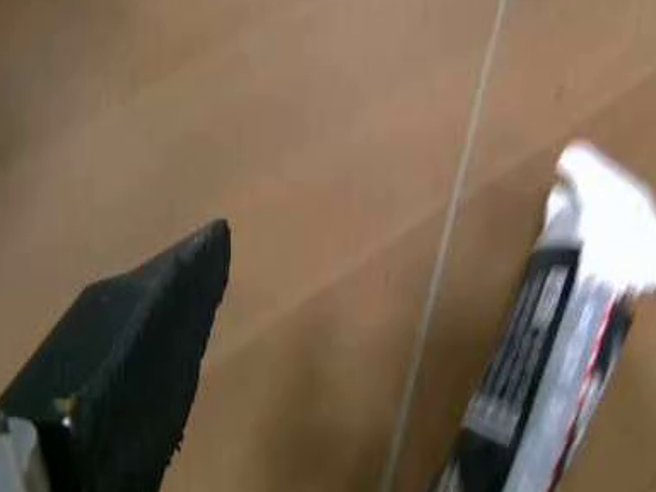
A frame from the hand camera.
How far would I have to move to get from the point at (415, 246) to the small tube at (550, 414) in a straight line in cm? 9.4 cm
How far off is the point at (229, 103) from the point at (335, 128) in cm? 6.5 cm
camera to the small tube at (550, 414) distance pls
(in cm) 16.0 cm
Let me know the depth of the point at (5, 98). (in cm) 36.1 cm
